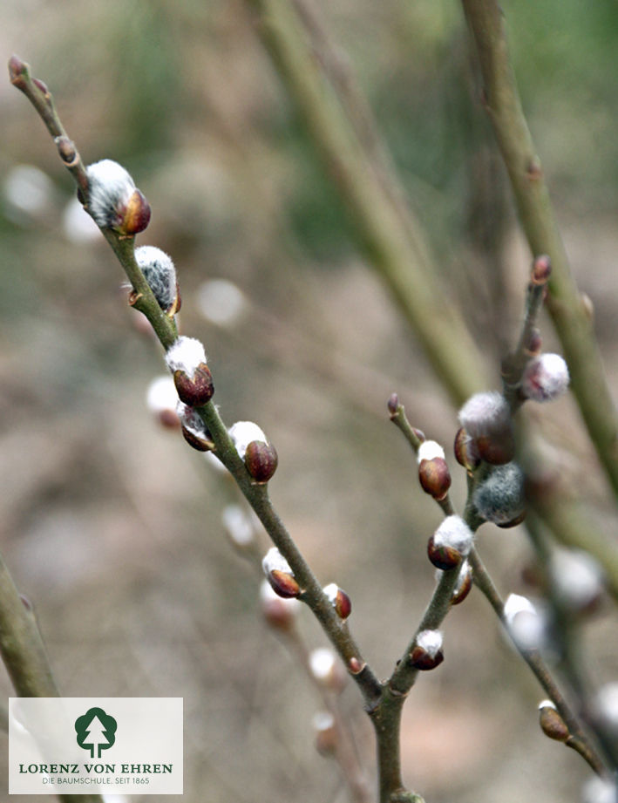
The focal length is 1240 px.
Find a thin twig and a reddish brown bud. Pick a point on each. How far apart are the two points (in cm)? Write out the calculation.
Thin twig: at (227, 445), depth ≈ 22.5 cm
Reddish brown bud: at (278, 609), depth ≈ 29.8 cm
Gap in the image plane ≈ 4.3 cm
Depth gap = 29.8 - 22.5 = 7.3 cm
Total distance = √(gap in the image plane² + depth gap²) = √(4.3² + 7.3²) = 8.5 cm
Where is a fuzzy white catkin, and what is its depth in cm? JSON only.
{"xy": [108, 191], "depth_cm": 21.6}
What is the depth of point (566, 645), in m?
0.217
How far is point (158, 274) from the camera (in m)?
0.226
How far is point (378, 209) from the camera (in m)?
0.397
